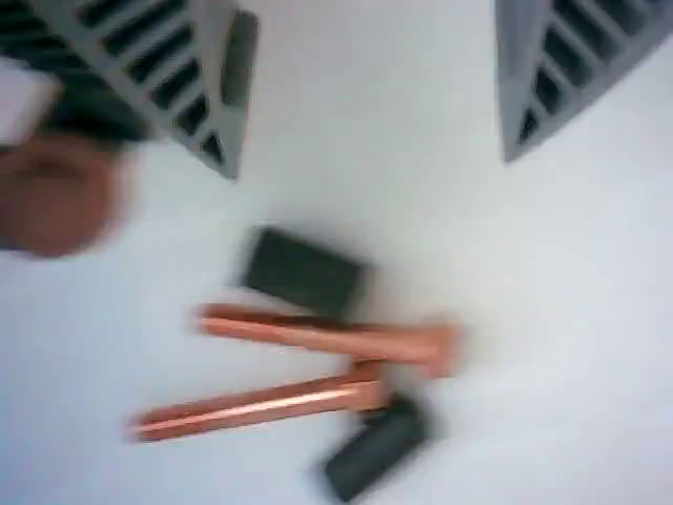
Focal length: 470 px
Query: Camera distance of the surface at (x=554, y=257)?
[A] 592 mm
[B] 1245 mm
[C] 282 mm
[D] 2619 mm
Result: C
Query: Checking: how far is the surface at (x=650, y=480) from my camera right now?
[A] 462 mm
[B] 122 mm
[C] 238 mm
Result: C
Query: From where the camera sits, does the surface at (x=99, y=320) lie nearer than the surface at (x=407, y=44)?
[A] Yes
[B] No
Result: A
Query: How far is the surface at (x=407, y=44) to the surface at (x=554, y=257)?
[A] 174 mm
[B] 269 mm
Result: A
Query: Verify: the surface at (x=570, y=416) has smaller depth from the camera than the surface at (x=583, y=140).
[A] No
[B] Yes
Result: B
